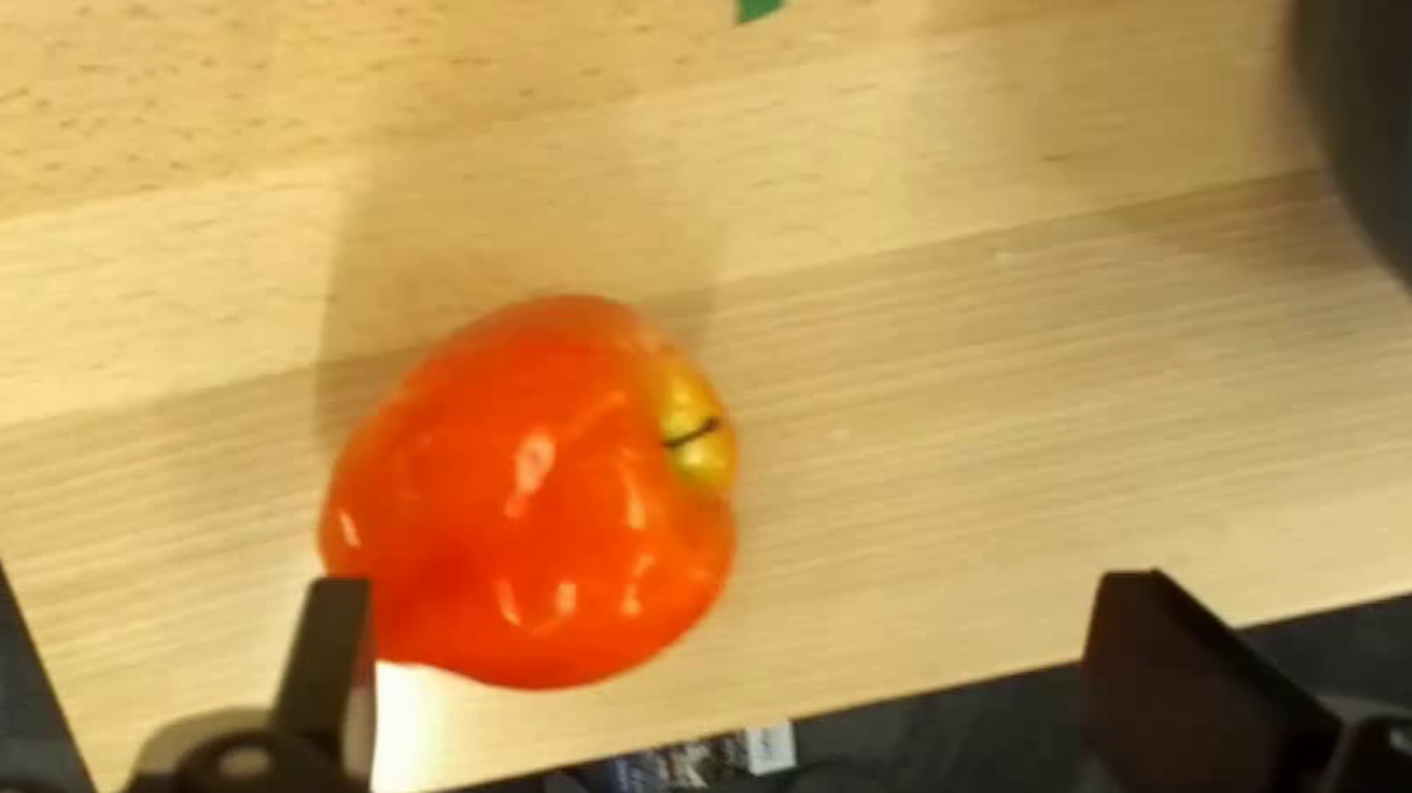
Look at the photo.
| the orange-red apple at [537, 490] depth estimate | 22.8 centimeters. |
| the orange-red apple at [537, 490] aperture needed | 7.8 centimeters. |
